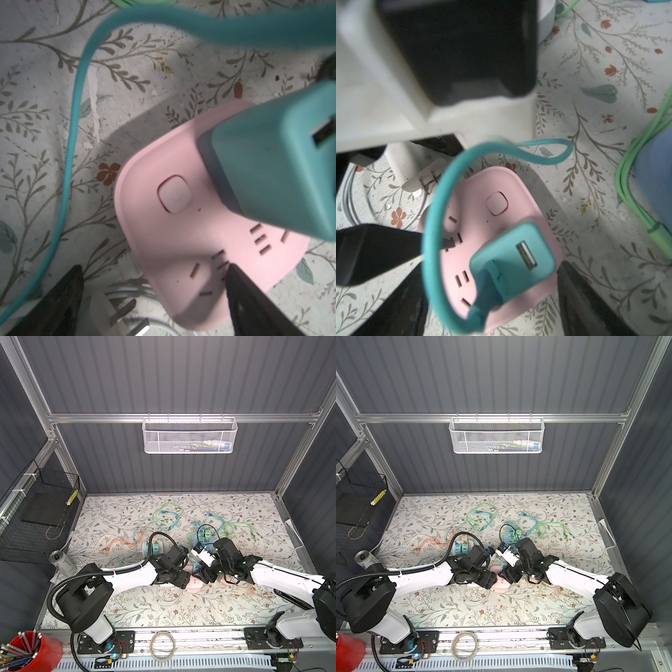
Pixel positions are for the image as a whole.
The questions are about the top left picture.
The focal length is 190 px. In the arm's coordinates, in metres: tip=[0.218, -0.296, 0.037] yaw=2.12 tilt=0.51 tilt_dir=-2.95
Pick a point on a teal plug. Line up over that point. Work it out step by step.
Teal plug: pixel (278, 162)
Going straight down, the gripper lands at: (152, 277)
Offset right in the picture ~ 0.028 m
Offset up in the picture ~ 0.051 m
Picture right, in the arm's axes = (cos(yaw), sin(yaw)) = (cos(2.12), sin(2.12)) = (-0.522, 0.853)
Picture up, in the arm's axes = (-sin(yaw), cos(yaw)) = (-0.853, -0.522)
Move = offset right * picture right + offset up * picture up = 0.028 * (-0.522, 0.853) + 0.051 * (-0.853, -0.522) = (-0.058, -0.003) m
Target = tip + move = (0.218, -0.296) + (-0.058, -0.003) = (0.160, -0.299) m
Length of the move = sqrt((-0.058)**2 + (-0.003)**2) = 0.058 m
Lined up before the move (within 0.02 m)? 0.058 >= 0.02, so no
